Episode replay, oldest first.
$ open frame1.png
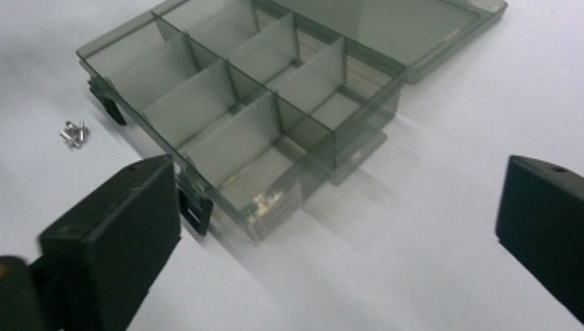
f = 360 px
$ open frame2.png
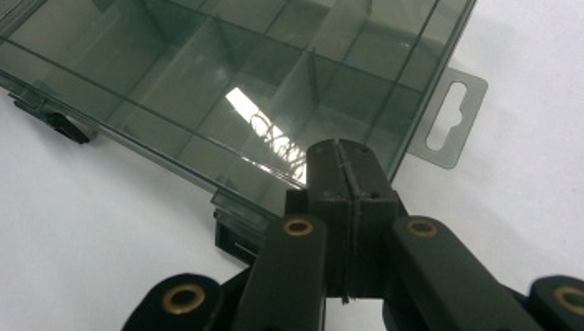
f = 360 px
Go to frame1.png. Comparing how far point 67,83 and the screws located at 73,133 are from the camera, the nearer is the screws located at 73,133.
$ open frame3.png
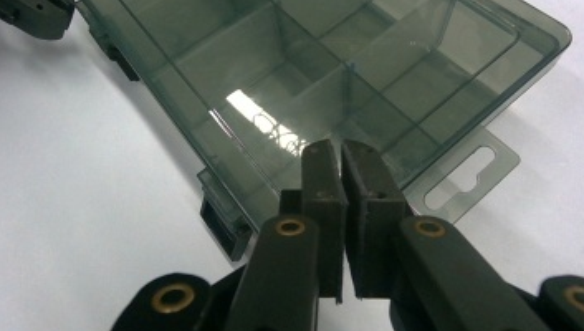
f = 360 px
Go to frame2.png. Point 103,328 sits 15.2 cm from the camera.
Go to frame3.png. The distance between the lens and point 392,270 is 7.5 cm.
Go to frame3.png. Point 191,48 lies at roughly 20.2 cm from the camera.
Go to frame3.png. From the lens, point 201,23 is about 21.1 cm away.
